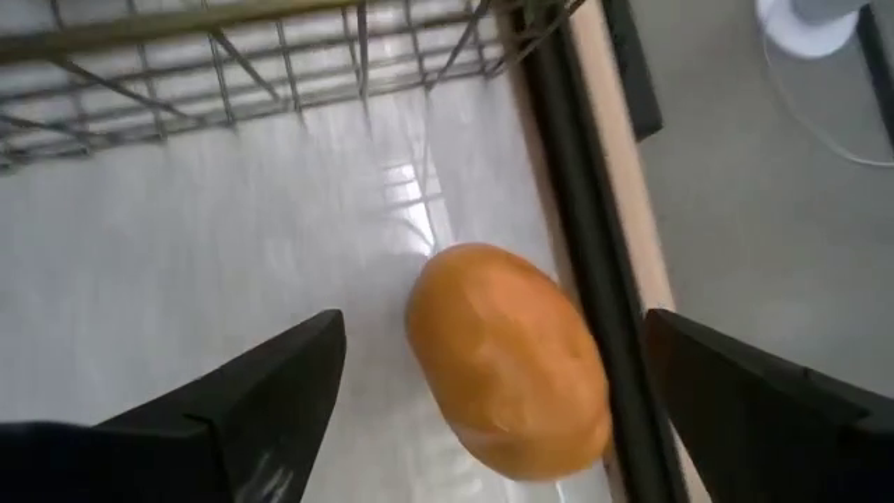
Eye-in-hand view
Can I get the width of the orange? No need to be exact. 6 cm
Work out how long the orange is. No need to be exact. 10 cm
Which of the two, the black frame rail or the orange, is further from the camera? The black frame rail
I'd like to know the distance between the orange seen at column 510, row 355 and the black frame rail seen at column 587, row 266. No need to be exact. 8 cm
